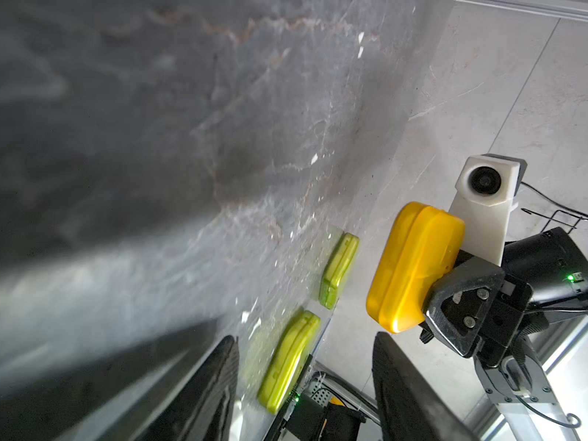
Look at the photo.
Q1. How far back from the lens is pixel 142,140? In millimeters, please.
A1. 41 mm

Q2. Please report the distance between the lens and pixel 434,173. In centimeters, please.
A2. 56.3 cm

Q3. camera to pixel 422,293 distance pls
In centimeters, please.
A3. 14.3 cm

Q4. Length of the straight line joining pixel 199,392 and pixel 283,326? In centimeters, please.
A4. 13.9 cm

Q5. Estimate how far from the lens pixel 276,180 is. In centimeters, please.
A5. 8.9 cm

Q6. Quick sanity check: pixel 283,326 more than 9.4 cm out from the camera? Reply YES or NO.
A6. YES

